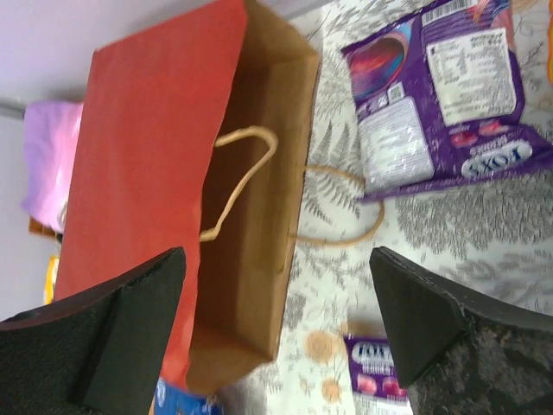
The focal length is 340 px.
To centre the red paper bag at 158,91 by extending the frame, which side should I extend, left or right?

left

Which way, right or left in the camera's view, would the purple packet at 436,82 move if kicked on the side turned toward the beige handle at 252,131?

right

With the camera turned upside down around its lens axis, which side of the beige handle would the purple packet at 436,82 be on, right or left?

left

